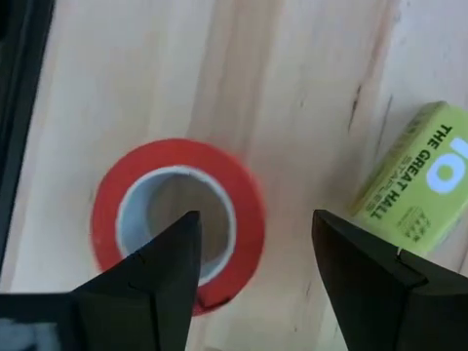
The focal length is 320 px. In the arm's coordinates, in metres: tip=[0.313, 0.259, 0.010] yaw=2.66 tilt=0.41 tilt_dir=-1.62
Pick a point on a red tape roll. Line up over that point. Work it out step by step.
Red tape roll: at (249, 214)
Spot straight below the gripper: (263, 228)
Gap right in the image ≈ -0.004 m
Gap up in the image ≈ 0.006 m
Image right, in the arm's axes = (cos(yaw), sin(yaw)) = (cos(2.66), sin(2.66)) = (-0.886, 0.463)
Image up, in the arm's axes = (-sin(yaw), cos(yaw)) = (-0.463, -0.886)
Move = gap right * image right + gap up * image up = -0.004 * (-0.886, 0.463) + 0.006 * (-0.463, -0.886) = (0.001, -0.007) m
New position = tip + move = (0.313, 0.259) + (0.001, -0.007) = (0.314, 0.252) m
Length of the move = sqrt(0.001^2 + (-0.007)^2) = 0.007 m
Lined up before moving (within 0.02 m)? 0.007 < 0.02, so yes
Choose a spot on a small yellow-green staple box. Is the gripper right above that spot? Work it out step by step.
Small yellow-green staple box: at (431, 185)
Spot straight below the gripper: (263, 228)
Gap right in the image ≈ 0.054 m
Gap up in the image ≈ 0.016 m
Image right, in the arm's axes = (cos(yaw), sin(yaw)) = (cos(2.66), sin(2.66)) = (-0.886, 0.463)
Image up, in the arm's axes = (-sin(yaw), cos(yaw)) = (-0.463, -0.886)
Move = gap right * image right + gap up * image up = 0.054 * (-0.886, 0.463) + 0.016 * (-0.463, -0.886) = (-0.055, 0.011) m
New position = tip + move = (0.313, 0.259) + (-0.055, 0.011) = (0.258, 0.270) m
Length of the move = sqrt((-0.055)^2 + 0.011^2) = 0.056 m
Lined up (within 0.02 m)? 0.056 >= 0.02, so no
